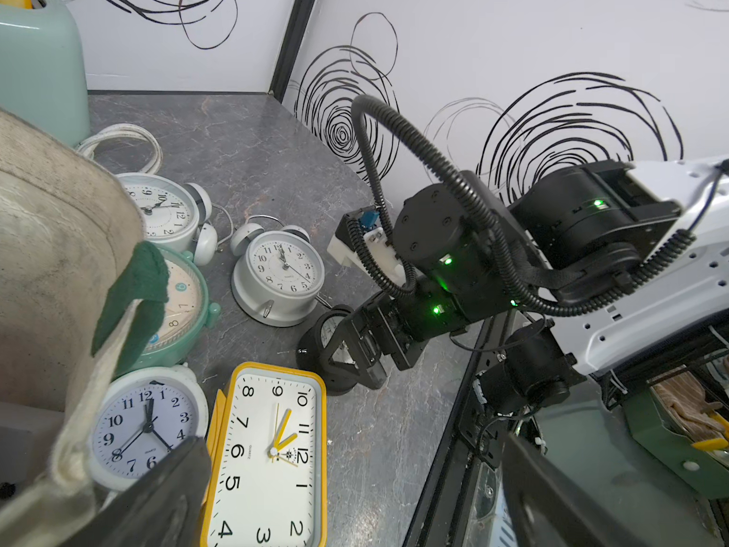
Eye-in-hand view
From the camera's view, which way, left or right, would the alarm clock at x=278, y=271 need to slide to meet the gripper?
right

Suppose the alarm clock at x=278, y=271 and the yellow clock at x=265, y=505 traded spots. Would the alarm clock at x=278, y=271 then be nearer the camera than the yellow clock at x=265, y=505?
yes

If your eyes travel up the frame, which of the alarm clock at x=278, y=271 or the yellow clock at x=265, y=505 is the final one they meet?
the alarm clock

